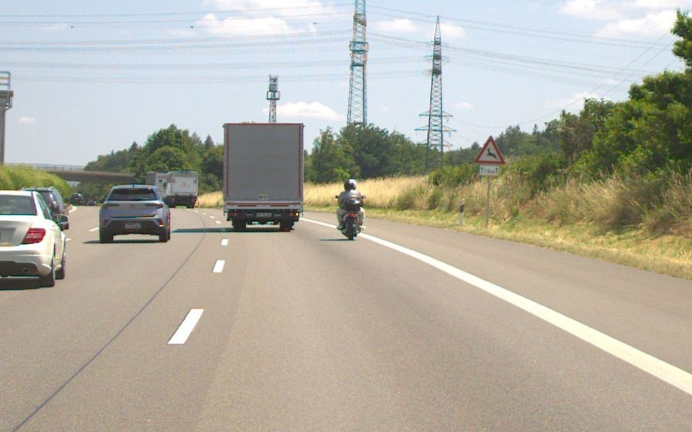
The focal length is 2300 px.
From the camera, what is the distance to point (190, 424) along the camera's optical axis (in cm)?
1444

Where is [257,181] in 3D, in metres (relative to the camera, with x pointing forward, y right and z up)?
(72.82, -2.80, 1.07)

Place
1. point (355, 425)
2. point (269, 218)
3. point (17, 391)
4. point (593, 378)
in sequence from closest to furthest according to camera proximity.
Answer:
point (355, 425) < point (17, 391) < point (593, 378) < point (269, 218)

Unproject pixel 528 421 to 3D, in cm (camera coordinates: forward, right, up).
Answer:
(1475, 117, -131)

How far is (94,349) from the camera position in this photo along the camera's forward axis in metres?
20.9

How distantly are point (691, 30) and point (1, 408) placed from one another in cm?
4963

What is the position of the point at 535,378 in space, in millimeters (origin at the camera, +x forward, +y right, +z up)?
(17851, 1473, -1260)

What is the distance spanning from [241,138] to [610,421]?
58.0 meters

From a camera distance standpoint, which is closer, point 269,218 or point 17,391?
point 17,391

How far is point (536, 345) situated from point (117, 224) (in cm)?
3727

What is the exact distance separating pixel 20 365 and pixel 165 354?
1.50 meters

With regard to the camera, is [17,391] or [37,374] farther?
[37,374]

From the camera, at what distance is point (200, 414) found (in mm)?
15104

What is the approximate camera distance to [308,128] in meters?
72.9

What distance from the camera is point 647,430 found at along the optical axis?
14.2 meters

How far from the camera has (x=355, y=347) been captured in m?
21.2

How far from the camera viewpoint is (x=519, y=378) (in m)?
17.8

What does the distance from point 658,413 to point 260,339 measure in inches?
293

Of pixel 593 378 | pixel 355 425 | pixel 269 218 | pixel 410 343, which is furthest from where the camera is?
pixel 269 218

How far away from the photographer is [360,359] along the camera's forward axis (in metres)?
19.7

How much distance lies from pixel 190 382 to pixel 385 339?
505 cm

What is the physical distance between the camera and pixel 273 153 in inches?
2869
